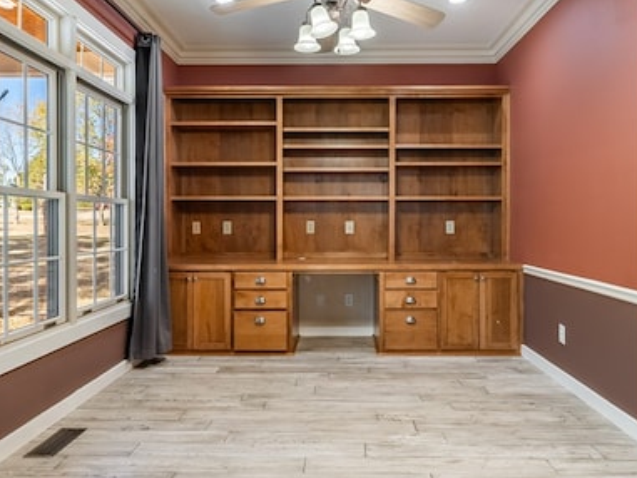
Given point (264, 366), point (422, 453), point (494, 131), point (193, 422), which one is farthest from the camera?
point (494, 131)

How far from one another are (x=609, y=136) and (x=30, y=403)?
345cm

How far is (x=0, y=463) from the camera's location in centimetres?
232

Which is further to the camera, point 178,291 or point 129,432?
point 178,291

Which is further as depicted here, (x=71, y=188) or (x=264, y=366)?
(x=264, y=366)

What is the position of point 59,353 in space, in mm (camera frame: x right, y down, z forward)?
(-1472, 648, 2838)

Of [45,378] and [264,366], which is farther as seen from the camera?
[264,366]

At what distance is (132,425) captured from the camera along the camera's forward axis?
109 inches

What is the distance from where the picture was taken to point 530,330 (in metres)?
3.86

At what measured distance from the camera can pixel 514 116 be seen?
420cm

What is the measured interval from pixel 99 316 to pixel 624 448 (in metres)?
3.13

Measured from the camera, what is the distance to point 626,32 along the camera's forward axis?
2486 mm

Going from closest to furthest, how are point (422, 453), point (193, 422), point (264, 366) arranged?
point (422, 453) < point (193, 422) < point (264, 366)

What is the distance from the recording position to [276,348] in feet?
13.5

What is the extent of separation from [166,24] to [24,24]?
1.58m

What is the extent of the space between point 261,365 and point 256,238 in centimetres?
137

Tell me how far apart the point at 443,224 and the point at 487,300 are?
937 mm

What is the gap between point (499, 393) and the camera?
3.18 meters

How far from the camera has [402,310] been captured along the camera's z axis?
4089 millimetres

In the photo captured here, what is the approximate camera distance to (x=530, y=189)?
12.8 ft

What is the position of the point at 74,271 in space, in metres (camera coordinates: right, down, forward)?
(-1.45, 0.19, 2.94)

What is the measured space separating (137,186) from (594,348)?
11.0 ft

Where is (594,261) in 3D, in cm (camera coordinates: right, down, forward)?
(167, 13, 287)
